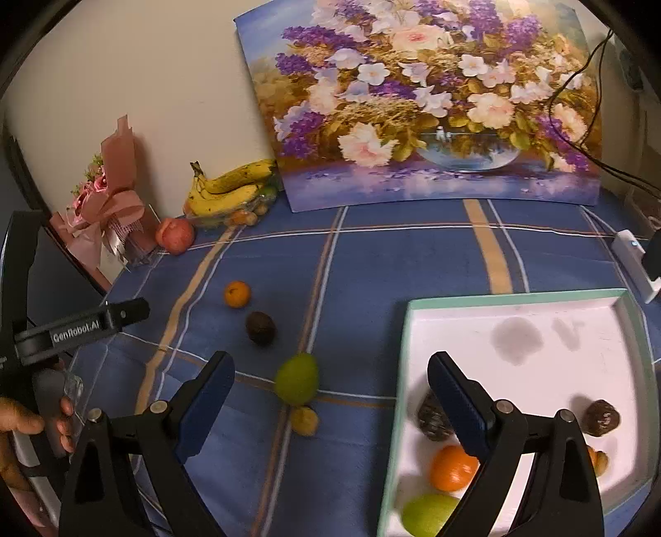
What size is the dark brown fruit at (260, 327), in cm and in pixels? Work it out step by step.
Physical span ≈ 3.9 cm
Edge pixels: (256, 311), (266, 346)
Span in the image = sqrt((266 - 256)^2 + (346 - 311)^2) = 36 px
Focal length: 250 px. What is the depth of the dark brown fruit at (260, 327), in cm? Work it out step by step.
Distance from the camera = focal length * physical span / span in the image = 250 * 3.9 / 36 = 27.1 cm
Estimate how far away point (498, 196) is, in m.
0.32
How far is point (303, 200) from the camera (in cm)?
41.3
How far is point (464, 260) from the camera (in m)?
0.26
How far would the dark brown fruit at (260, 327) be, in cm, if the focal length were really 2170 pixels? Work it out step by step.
Distance from the camera = focal length * physical span / span in the image = 2170 * 3.9 / 36 = 235.1 cm
